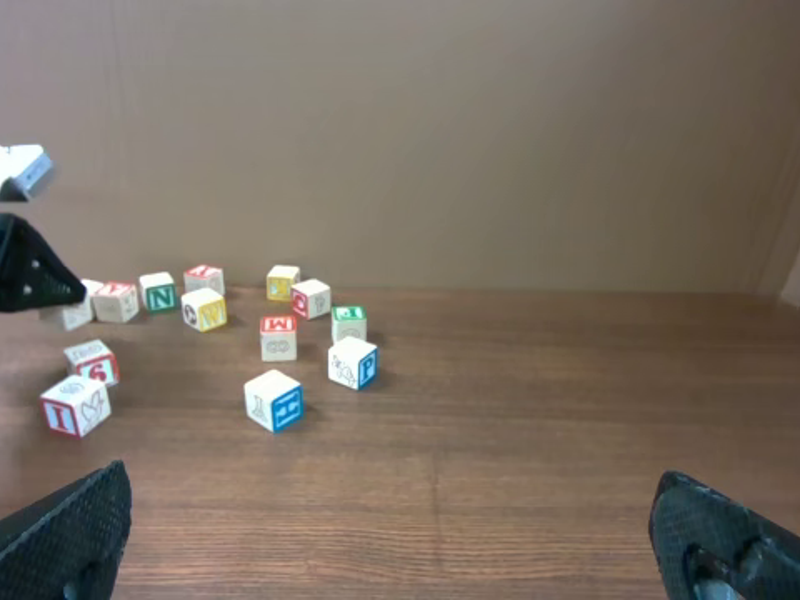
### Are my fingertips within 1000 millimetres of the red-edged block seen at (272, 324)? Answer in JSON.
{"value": true}

